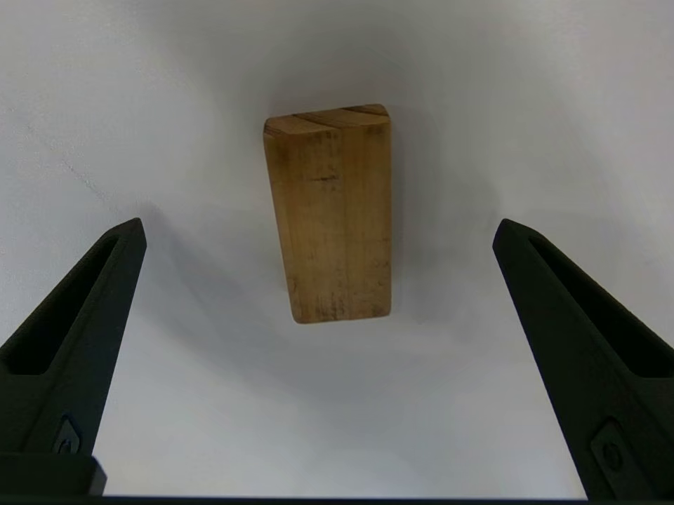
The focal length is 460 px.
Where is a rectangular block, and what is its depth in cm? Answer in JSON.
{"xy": [333, 210], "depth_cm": 11.2}
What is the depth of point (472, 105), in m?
0.12
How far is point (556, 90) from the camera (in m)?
0.12
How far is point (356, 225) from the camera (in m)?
0.11
